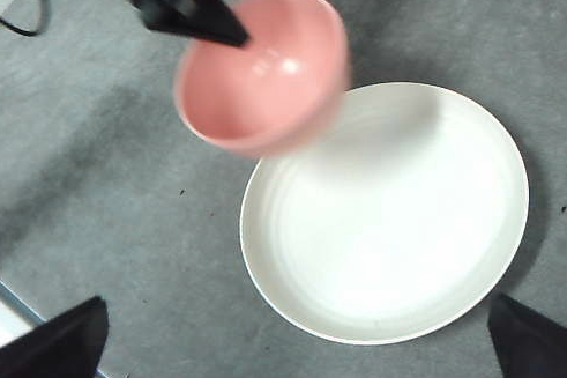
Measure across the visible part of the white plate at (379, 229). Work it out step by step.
Real size: about 19.7 cm
Edge pixels: (274, 306), (502, 127)
Size in pixels = sqrt((502 - 274)^2 + (306 - 127)^2) = 290 px
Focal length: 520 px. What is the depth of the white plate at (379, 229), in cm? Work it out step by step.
Depth = focal length * real size / size in pixels = 520 * 19.7 / 290 = 35.3 cm
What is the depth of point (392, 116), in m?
0.410
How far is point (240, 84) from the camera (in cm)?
40.3
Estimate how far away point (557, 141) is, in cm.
36.0
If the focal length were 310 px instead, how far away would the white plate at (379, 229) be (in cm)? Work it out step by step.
Depth = focal length * real size / size in pixels = 310 * 19.7 / 290 = 21.1 cm
